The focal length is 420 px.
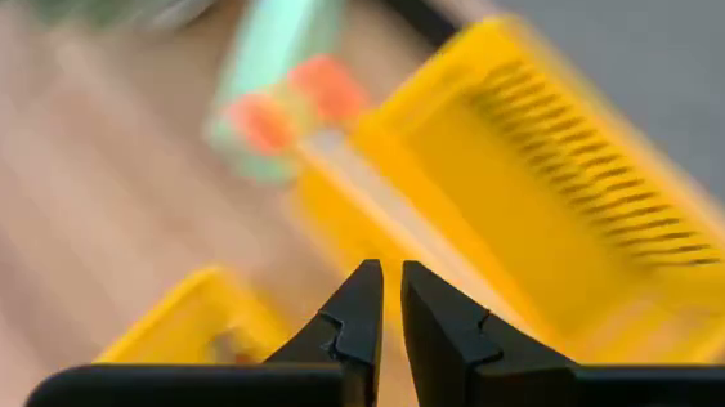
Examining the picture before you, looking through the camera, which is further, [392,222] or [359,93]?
[359,93]

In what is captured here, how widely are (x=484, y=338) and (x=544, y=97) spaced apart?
0.138m

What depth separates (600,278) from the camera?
204 mm

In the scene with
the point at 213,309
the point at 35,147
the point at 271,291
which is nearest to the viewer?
the point at 213,309

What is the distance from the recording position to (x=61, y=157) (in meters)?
0.241

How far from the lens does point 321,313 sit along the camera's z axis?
75 mm

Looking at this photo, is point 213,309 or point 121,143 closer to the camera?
point 213,309

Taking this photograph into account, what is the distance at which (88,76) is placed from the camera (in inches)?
9.64

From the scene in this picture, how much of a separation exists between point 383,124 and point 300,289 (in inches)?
3.98

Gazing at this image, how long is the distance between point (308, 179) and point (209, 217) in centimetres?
9.2

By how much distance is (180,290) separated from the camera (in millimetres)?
168

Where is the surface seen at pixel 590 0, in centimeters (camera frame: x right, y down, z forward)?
(12.5, -11.1, 22.9)

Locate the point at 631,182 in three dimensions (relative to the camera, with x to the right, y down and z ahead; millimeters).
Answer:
(109, -9, 169)

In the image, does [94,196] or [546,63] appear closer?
[546,63]

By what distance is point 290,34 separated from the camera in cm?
18.9

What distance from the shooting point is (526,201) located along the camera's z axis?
0.696ft

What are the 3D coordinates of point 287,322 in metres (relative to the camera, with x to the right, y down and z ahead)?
(-0.039, 0.063, 0.219)

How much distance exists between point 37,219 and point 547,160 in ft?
0.922

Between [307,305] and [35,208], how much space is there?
17.0cm

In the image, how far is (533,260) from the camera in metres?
0.209

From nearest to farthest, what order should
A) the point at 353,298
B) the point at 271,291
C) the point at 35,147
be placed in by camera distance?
the point at 353,298 < the point at 271,291 < the point at 35,147

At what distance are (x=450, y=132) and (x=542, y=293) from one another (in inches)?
3.66

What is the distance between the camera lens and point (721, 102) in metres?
0.217
